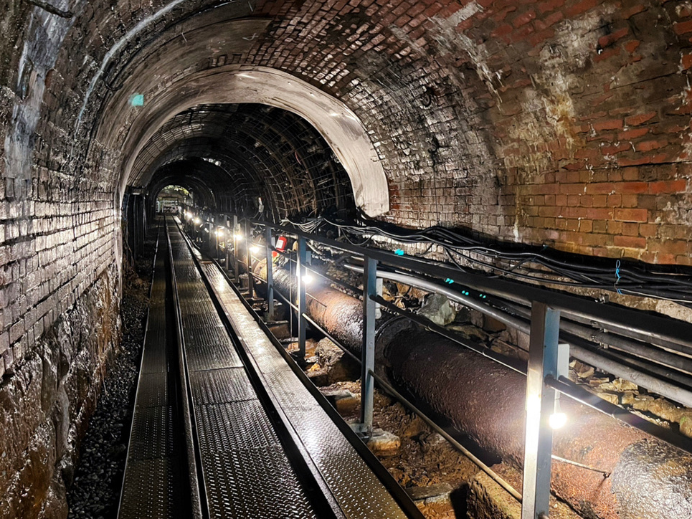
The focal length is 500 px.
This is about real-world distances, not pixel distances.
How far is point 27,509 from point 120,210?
629 cm

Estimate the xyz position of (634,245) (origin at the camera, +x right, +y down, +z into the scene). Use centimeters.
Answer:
(249, -12, 425)

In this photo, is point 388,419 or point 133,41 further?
point 388,419

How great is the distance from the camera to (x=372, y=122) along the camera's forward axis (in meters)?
7.29

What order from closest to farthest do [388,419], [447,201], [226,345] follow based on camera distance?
[388,419] < [226,345] < [447,201]

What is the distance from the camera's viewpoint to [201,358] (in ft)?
16.7

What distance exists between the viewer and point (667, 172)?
390cm

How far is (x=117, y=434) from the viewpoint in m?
3.97

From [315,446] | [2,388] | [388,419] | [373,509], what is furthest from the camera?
[388,419]

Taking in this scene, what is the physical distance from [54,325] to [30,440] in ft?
2.85

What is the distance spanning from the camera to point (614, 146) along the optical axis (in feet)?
14.1

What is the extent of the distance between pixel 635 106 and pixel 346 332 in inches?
136

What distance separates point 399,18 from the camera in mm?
4807

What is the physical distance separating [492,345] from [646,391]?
1.52m

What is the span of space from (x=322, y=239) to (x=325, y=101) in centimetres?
382

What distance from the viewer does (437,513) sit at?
316cm

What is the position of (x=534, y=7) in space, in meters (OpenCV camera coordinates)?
(1.50, -2.00, 3.93)

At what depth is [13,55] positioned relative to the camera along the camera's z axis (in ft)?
6.44

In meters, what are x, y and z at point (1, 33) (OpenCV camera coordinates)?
(-1.24, -0.82, 1.83)

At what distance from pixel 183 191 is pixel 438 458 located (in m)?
54.0

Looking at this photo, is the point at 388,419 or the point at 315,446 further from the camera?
the point at 388,419

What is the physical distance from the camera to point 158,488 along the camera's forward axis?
2.88 m

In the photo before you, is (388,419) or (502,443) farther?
(388,419)
